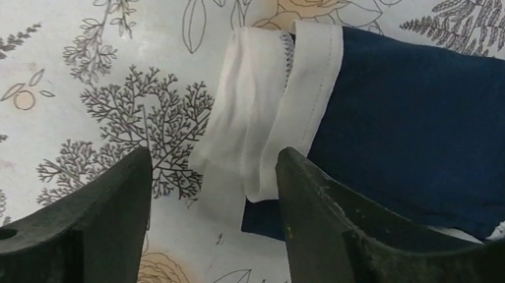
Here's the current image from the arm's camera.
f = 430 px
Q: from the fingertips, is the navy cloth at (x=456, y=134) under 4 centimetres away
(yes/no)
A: no
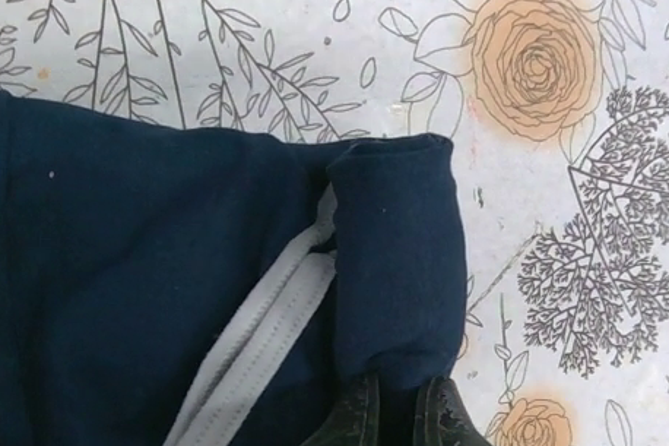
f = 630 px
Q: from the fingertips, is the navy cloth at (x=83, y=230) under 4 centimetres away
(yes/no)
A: no
